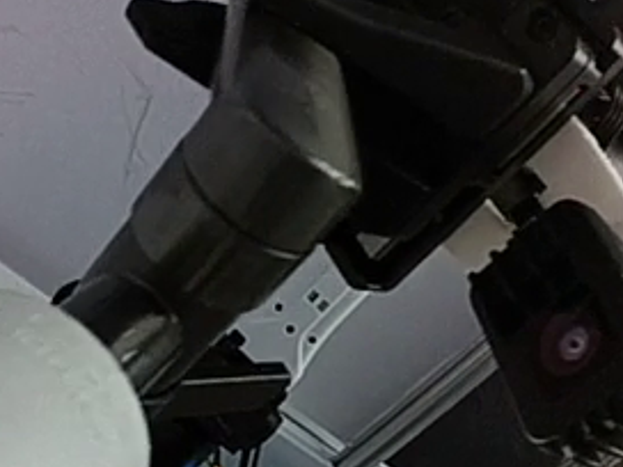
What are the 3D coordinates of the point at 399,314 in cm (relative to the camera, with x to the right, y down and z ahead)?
(9.3, 8.5, 81.8)

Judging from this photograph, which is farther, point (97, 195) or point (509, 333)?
point (97, 195)

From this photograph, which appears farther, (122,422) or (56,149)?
(56,149)

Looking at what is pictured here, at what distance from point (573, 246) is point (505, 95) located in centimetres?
3.8

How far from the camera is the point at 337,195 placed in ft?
0.370

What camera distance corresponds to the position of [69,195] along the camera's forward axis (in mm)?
726

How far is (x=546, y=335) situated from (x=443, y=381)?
699 millimetres

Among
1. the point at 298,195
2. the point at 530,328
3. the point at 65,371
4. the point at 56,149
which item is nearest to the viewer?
the point at 65,371

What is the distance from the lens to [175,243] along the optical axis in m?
0.115

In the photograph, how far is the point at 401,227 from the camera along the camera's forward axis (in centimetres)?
19.4

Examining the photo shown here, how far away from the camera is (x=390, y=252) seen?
21.5 cm

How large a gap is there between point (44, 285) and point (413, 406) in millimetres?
418

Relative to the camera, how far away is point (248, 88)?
0.378 feet

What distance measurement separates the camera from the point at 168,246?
11.6cm

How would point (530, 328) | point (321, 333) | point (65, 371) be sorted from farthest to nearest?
point (321, 333)
point (530, 328)
point (65, 371)

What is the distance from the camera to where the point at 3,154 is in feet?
2.309

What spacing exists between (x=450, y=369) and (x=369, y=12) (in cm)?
71.8

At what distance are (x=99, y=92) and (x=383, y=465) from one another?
0.577 meters

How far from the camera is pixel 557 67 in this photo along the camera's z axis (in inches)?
6.76

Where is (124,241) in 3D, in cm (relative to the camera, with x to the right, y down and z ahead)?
(-2.9, 0.1, 12.1)

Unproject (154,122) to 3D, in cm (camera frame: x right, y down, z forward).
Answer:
(-14.3, -10.4, 70.7)

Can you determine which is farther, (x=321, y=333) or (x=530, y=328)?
(x=321, y=333)

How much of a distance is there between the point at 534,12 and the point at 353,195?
3.61 inches
